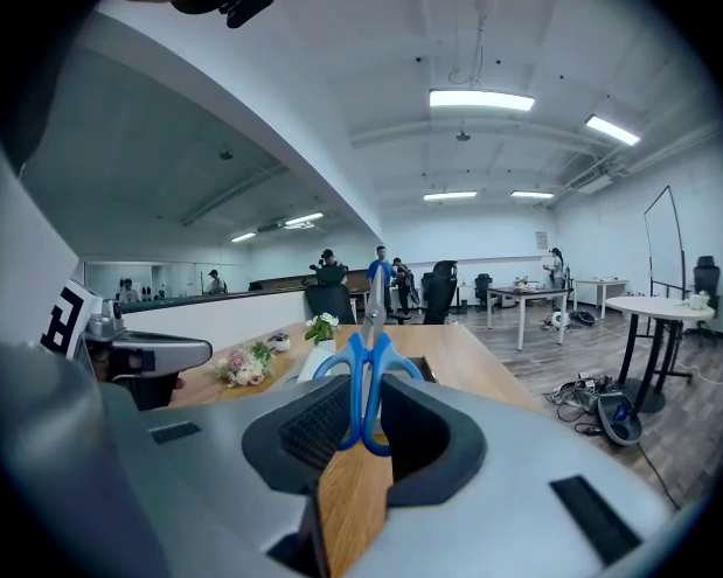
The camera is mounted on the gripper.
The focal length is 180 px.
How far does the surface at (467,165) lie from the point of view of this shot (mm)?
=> Roughly 3108 millimeters.
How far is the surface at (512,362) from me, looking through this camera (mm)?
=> Roughly 1572 millimeters.
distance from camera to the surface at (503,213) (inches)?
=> Roughly 161 inches.
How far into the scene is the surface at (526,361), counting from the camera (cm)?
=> Roughly 150 centimeters.
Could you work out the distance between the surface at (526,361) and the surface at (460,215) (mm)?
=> Roughly 4413 millimeters.
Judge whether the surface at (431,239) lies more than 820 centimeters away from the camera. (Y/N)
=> N.
